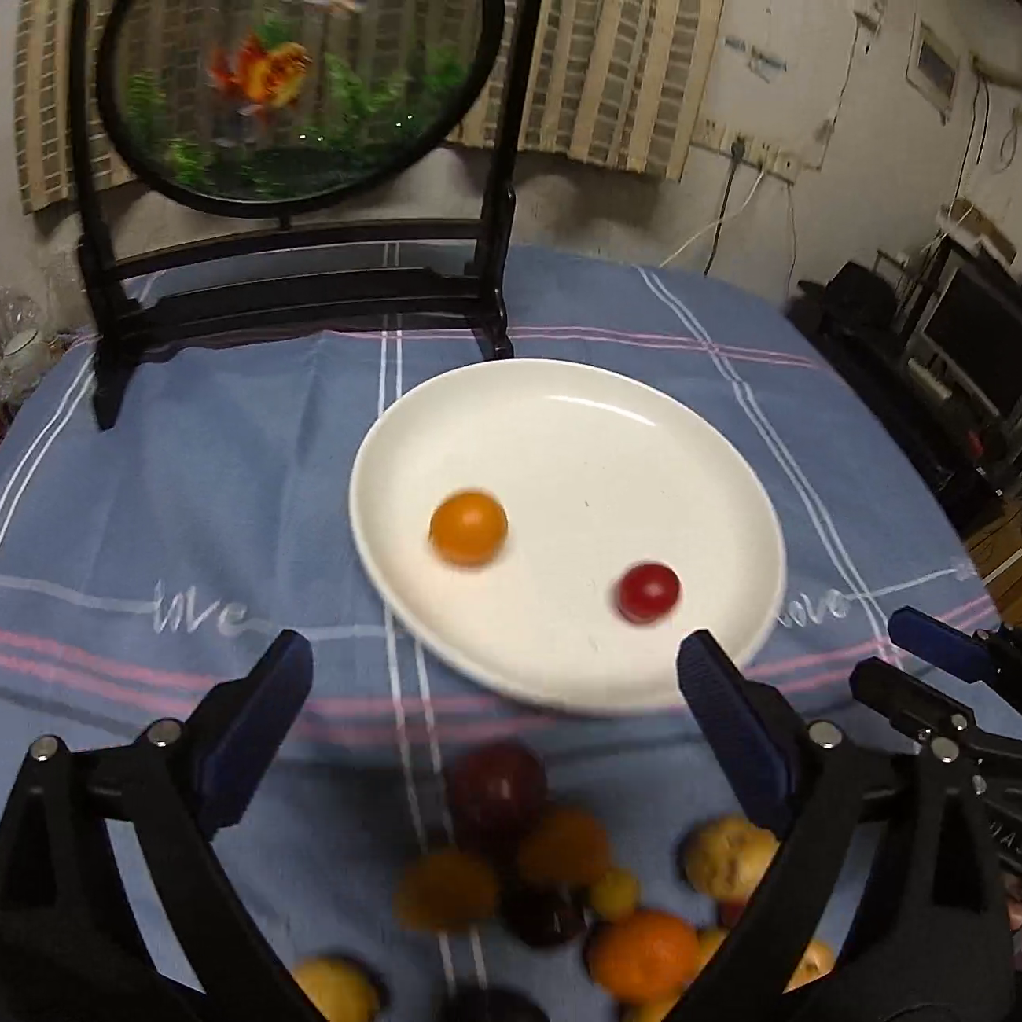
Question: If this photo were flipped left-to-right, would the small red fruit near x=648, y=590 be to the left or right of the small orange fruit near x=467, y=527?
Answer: left

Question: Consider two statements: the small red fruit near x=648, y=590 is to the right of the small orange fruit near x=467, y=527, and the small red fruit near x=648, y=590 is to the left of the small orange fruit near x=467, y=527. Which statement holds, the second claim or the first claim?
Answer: the first claim

